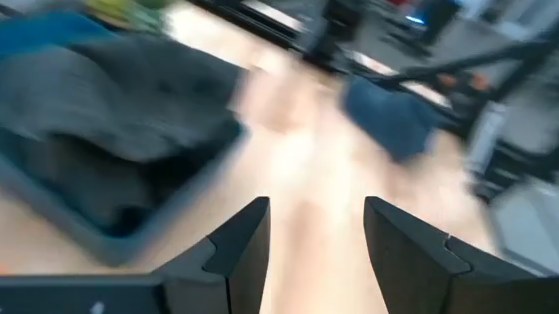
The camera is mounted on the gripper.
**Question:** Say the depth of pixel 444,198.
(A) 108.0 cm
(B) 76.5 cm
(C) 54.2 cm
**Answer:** (C)

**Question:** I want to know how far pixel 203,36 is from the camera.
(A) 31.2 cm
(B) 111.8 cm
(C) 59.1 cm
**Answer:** (C)

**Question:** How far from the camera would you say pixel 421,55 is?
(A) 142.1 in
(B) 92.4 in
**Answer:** (A)

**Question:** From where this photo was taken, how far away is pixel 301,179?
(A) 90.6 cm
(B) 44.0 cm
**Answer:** (B)

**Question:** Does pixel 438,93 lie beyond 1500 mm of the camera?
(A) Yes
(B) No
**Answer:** (B)

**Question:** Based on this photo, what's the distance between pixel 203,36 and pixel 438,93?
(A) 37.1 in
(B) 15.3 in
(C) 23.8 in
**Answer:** (C)

